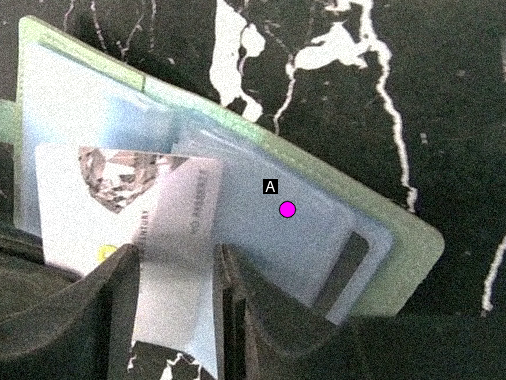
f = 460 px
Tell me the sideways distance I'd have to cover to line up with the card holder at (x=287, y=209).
Right 3.3 cm.
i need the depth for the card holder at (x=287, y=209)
13.3 cm.
